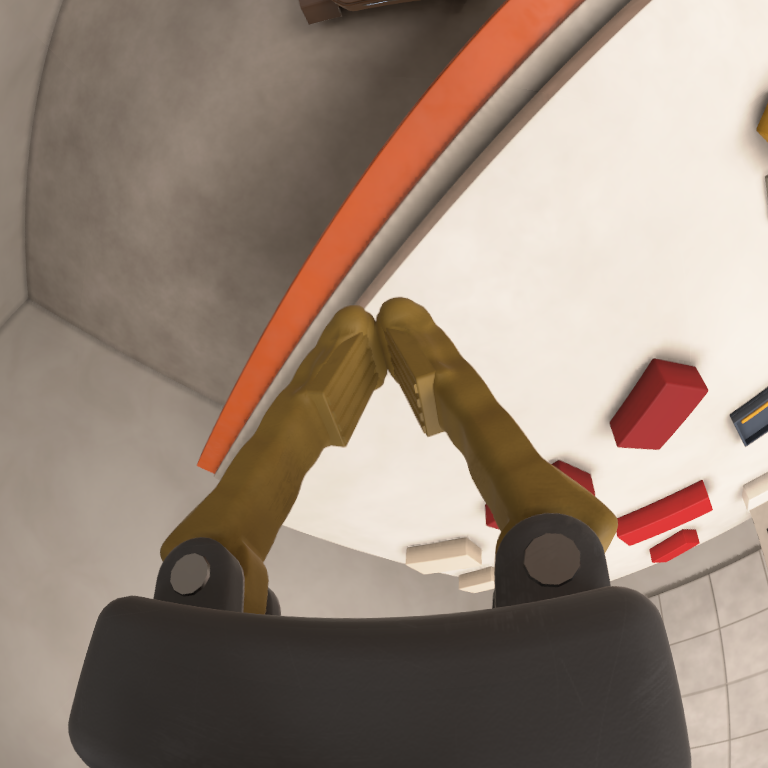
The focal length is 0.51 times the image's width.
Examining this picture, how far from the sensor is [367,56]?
2.665 feet

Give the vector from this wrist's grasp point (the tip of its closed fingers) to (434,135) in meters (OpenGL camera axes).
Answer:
(0.051, 0.234, -0.202)

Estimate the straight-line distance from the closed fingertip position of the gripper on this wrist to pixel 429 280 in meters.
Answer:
0.283

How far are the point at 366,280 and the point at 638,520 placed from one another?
801 mm

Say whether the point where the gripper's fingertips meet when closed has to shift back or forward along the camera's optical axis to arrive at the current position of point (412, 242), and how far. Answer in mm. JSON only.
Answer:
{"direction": "forward", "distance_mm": 255}

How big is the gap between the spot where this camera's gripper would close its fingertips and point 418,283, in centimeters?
28.4

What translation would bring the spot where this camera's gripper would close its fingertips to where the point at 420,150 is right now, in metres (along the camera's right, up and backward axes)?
(0.038, 0.223, -0.215)

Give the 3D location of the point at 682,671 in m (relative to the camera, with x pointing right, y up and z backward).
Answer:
(1.465, -1.411, -1.137)

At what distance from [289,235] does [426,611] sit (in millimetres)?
2007

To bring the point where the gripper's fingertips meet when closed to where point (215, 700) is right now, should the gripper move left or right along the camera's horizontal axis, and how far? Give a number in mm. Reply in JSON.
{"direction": "left", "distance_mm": 20}

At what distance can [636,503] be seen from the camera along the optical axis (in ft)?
2.396

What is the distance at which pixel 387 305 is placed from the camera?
0.118 m

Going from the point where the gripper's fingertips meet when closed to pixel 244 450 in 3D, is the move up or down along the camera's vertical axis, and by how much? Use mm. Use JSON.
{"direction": "down", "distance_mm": 33}

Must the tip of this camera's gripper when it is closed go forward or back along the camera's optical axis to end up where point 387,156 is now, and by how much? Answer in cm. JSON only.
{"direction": "forward", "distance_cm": 22.3}

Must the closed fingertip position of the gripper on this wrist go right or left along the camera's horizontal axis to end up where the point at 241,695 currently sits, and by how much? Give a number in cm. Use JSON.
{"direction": "left", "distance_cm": 1.7}

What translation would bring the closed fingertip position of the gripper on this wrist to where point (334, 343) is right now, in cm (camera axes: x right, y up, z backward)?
(-1.4, -0.5, 1.9)

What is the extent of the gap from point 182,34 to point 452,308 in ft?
4.016

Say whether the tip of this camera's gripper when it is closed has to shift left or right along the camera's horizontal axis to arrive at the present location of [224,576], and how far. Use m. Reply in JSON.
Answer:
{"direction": "left", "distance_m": 0.028}

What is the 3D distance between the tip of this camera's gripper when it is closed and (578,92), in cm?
30.3

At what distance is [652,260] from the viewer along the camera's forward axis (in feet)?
1.120
